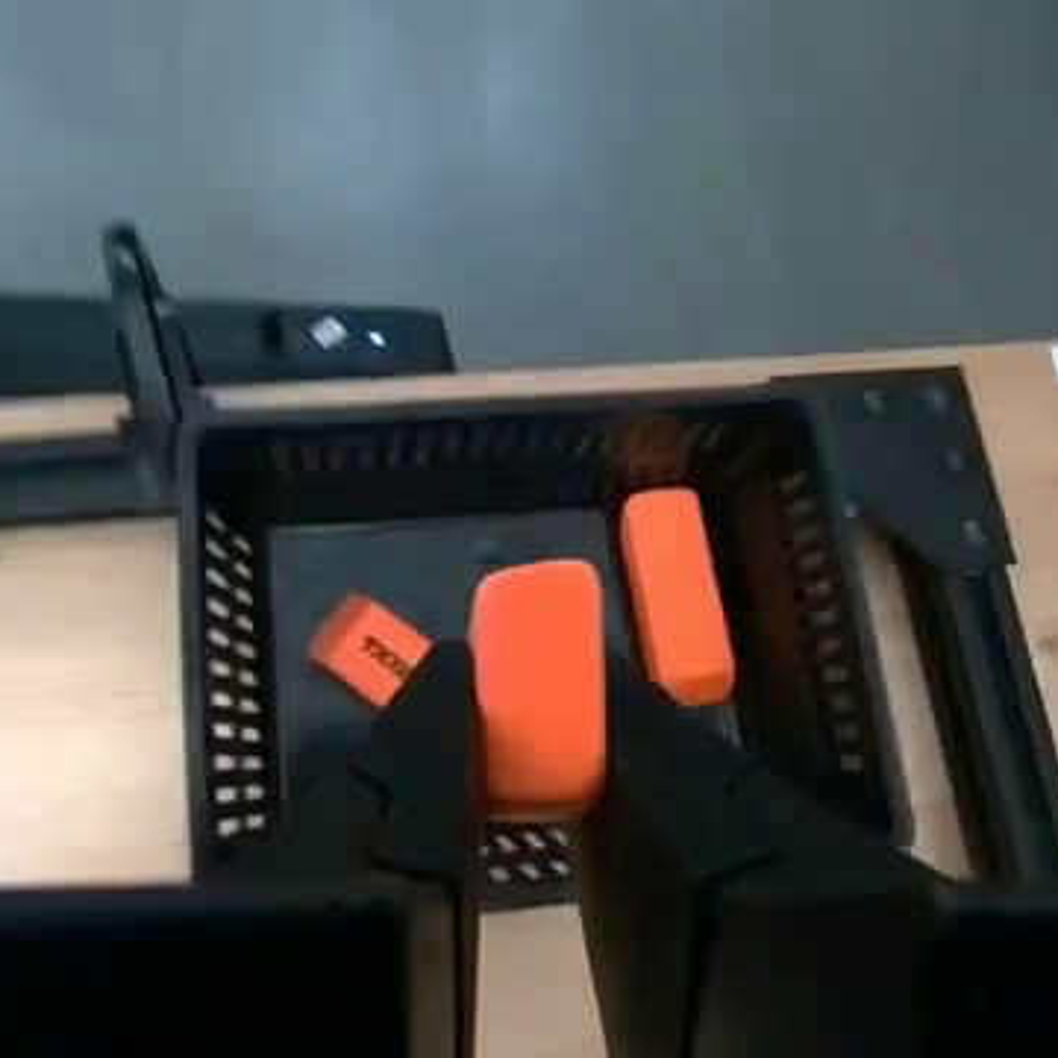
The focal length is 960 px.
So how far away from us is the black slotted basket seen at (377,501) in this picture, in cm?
Roughly 25.4 cm from the viewpoint.
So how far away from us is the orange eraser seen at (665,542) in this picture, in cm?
Roughly 25.7 cm from the viewpoint.
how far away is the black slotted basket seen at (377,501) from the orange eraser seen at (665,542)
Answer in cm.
~7.8 cm
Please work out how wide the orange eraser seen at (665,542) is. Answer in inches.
I'd put it at 0.9 in.
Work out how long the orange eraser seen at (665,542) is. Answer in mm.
Around 58 mm long.
